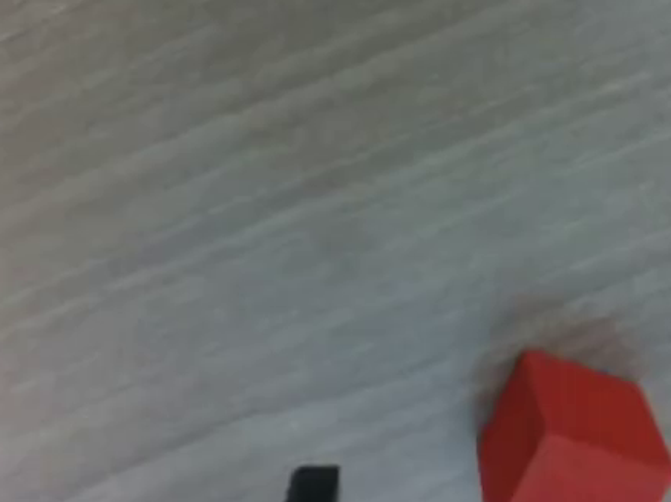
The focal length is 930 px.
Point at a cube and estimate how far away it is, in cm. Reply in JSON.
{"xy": [573, 450], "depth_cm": 16.3}
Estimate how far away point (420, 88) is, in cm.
16.3
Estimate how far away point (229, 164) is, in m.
0.17
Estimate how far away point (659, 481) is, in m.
0.17
